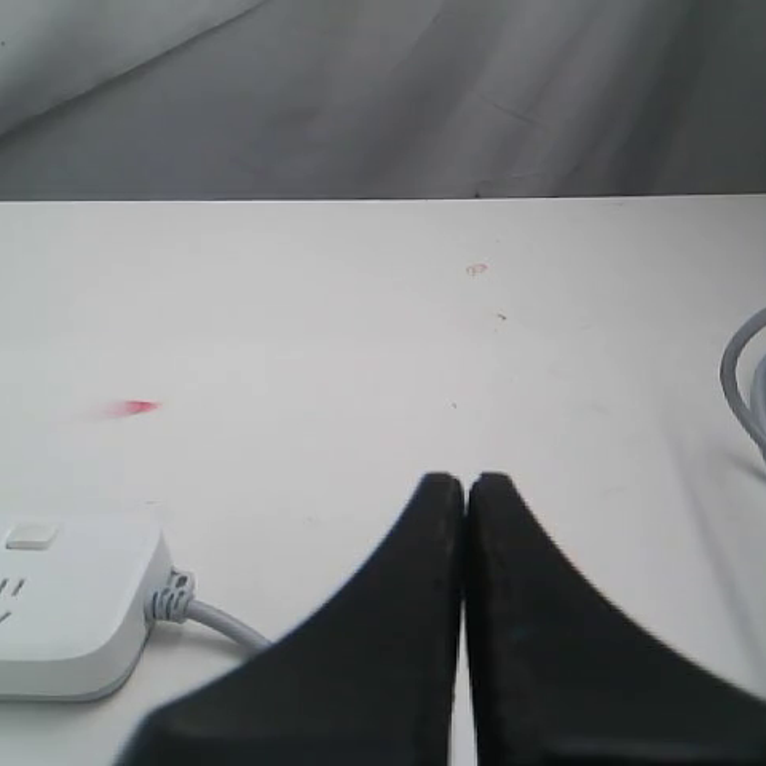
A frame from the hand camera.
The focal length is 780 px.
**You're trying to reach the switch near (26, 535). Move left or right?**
Left!

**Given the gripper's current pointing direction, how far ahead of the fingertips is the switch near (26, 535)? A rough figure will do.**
About 7 in, forward only.

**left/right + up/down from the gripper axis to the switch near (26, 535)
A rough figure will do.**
It's 7 in left and 4 in down in the gripper's frame.

